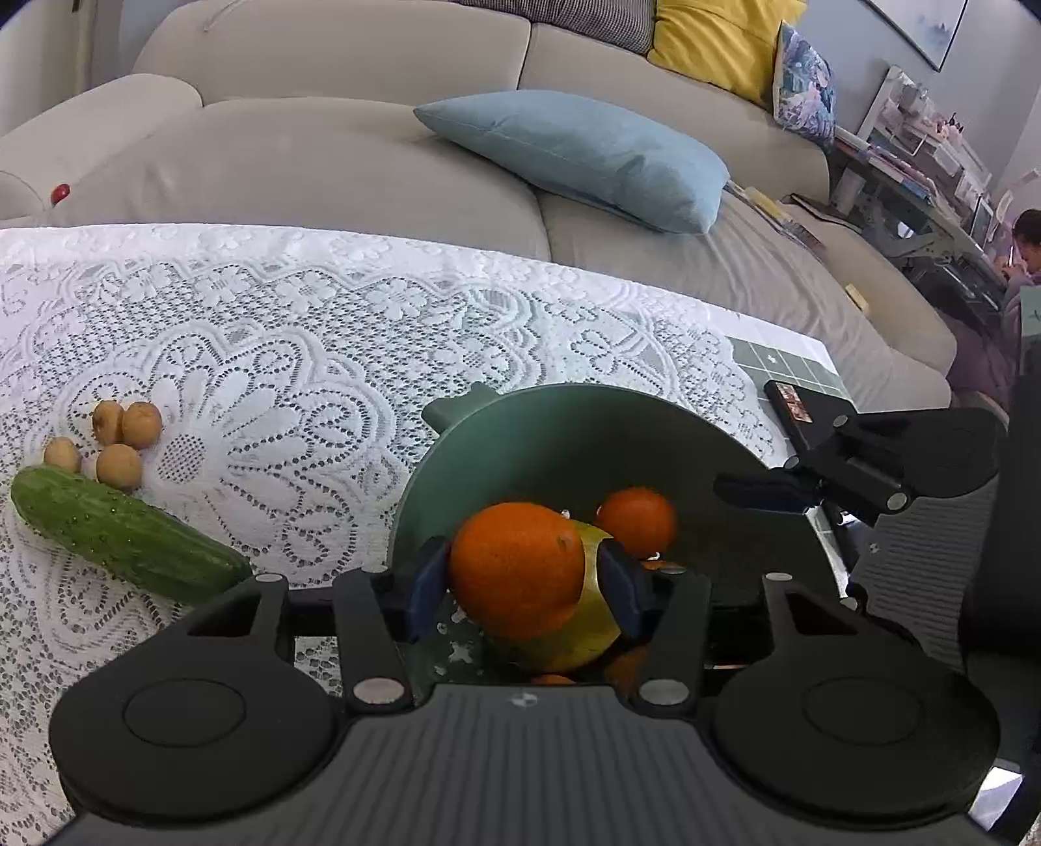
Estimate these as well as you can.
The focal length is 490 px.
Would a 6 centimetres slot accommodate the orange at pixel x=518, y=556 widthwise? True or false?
True.

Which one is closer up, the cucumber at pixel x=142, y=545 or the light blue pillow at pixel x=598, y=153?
Comparing the cucumber at pixel x=142, y=545 with the light blue pillow at pixel x=598, y=153, the nearer to the camera is the cucumber.

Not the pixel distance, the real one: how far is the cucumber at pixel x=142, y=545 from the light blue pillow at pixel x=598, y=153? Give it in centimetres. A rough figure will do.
The segment joining the cucumber at pixel x=142, y=545 and the light blue pillow at pixel x=598, y=153 has a length of 64 centimetres.

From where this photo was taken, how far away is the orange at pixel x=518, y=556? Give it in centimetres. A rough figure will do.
The orange at pixel x=518, y=556 has a depth from the camera of 13 centimetres.

